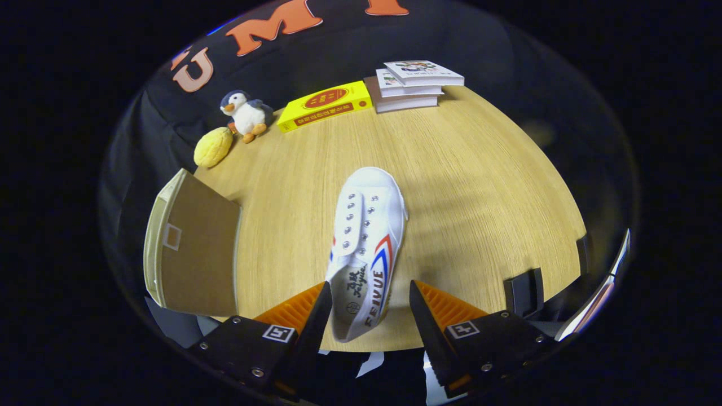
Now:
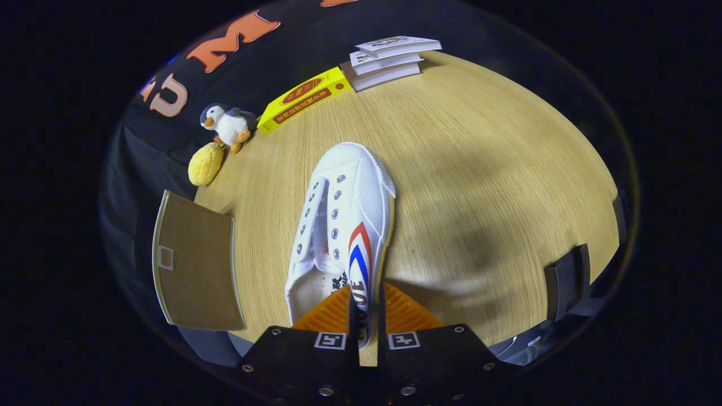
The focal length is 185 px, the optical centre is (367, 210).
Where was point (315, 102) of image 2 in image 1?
[337, 114]
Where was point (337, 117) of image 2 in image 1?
[357, 135]
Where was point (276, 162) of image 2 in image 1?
[293, 164]
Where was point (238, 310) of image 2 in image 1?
[233, 297]
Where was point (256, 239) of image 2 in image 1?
[266, 232]
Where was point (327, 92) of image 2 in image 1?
[350, 107]
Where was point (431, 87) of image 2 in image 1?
[443, 124]
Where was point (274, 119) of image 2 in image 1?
[295, 121]
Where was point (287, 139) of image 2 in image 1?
[307, 144]
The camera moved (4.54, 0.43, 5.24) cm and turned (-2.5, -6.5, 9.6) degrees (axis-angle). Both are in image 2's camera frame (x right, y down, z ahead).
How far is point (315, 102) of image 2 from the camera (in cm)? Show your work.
In image 1: (337, 114)
Lens distortion: too large to triangulate
Depth ≈ 36.4 cm
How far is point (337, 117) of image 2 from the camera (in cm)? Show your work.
In image 1: (357, 135)
Lens distortion: too large to triangulate
Depth ≈ 30.3 cm
